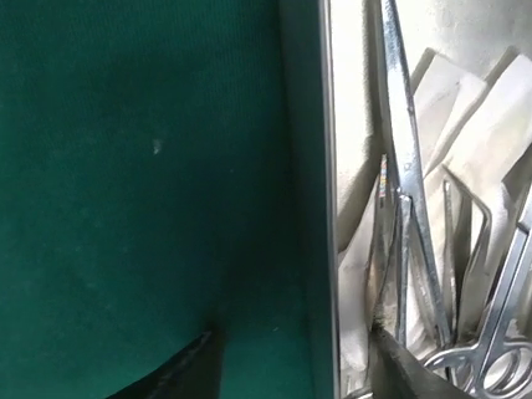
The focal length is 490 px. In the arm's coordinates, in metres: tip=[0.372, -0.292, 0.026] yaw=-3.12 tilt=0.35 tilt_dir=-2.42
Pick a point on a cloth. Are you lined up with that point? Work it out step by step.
Cloth: at (68, 139)
Where the gripper would land: (293, 323)
Offset right in the picture ≈ -0.047 m
Offset up in the picture ≈ 0.066 m
Picture right, in the arm's axes = (cos(yaw), sin(yaw)) = (cos(-3.12), sin(-3.12)) = (-1.000, -0.022)
Picture up, in the arm's axes = (-sin(yaw), cos(yaw)) = (0.022, -1.000)
Move = offset right × picture right + offset up × picture up = -0.047 × (-1.000, -0.022) + 0.066 × (0.022, -1.000) = (0.048, -0.065) m
Goal = tip + move = (0.372, -0.292) + (0.048, -0.065) = (0.420, -0.357) m
Distance to move = √(0.048² + (-0.065)²) = 0.081 m
Lined up (within 0.02 m)? 0.081 ≥ 0.02, so no
